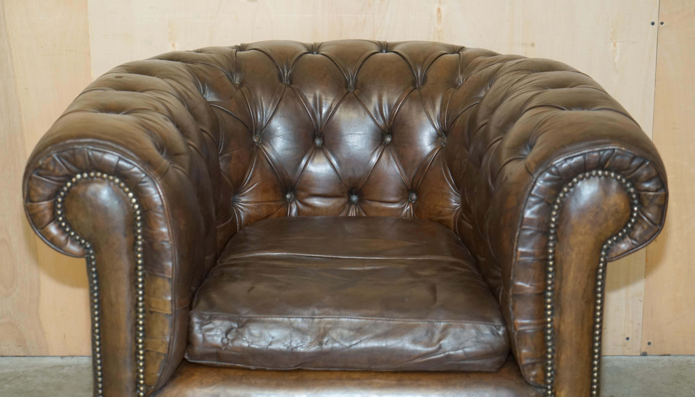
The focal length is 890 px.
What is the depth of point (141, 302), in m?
1.394
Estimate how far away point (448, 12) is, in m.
2.192
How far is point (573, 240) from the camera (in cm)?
137.4
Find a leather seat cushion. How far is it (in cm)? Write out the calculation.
Position in the image: (347, 300)
Opposite edges: (197, 297), (497, 305)
Apparent span = √((497 - 197)² + (305 - 297)²) = 300 px
True span ≈ 50.0 cm
Depth = focal length · true span / apparent span = 890 · 50.0 / 300 = 148.3 cm
